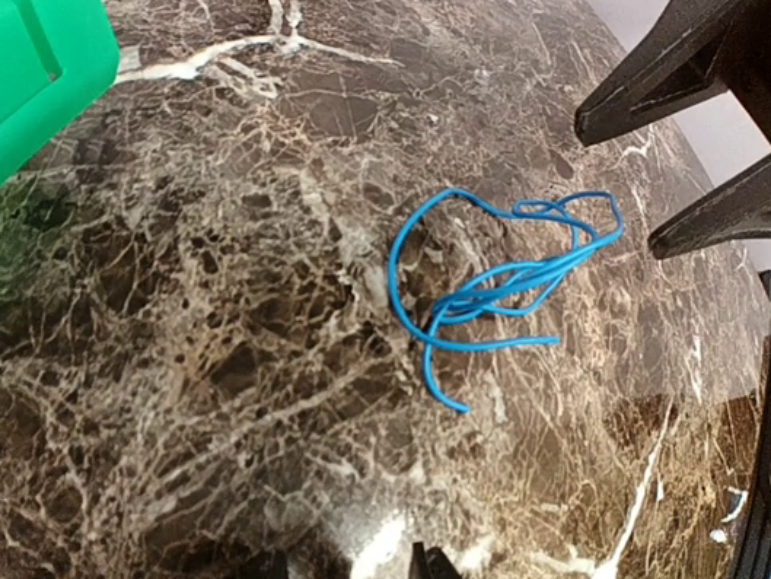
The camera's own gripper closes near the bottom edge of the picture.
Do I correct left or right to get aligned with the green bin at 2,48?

Left

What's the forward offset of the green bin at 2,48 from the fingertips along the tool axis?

Around 1.3cm

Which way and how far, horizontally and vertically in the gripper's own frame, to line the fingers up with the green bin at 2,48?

Left by 5.9cm; up by 10.1cm

